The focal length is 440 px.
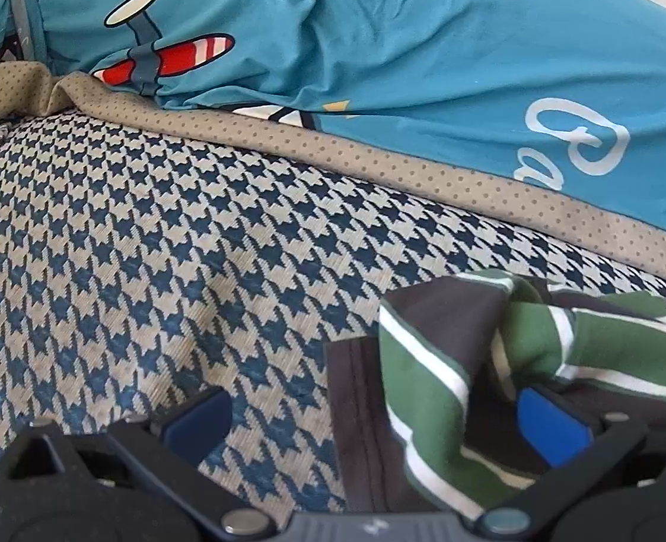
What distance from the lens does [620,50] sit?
22.6 centimetres

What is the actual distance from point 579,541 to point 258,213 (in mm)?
245

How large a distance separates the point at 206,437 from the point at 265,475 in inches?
2.71

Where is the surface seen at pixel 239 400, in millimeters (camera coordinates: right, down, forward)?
(-43, 58, 191)

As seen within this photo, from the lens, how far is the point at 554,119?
26.5 centimetres

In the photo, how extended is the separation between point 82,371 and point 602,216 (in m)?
0.34

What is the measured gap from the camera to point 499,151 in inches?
11.07

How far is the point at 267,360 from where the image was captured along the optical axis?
20.5cm

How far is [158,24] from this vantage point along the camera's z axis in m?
0.33

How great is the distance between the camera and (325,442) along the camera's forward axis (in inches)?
7.07

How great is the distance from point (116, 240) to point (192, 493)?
8.65 inches

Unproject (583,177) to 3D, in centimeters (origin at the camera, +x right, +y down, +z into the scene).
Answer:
(17.1, -6.7, 26.6)

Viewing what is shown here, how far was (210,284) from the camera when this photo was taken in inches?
8.91

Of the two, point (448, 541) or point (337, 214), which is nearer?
point (448, 541)

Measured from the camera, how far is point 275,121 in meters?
0.31

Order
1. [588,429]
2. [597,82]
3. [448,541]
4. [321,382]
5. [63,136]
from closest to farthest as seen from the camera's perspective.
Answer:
[448,541], [588,429], [321,382], [597,82], [63,136]

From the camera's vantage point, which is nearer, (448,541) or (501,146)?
(448,541)

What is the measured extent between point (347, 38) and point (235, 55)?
9.2cm

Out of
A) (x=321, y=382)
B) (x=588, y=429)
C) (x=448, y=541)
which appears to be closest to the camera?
(x=448, y=541)

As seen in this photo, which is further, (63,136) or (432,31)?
(63,136)

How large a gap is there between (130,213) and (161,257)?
49mm

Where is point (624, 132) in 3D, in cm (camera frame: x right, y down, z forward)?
(19.6, -9.8, 24.4)

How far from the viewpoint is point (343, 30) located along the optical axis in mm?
284
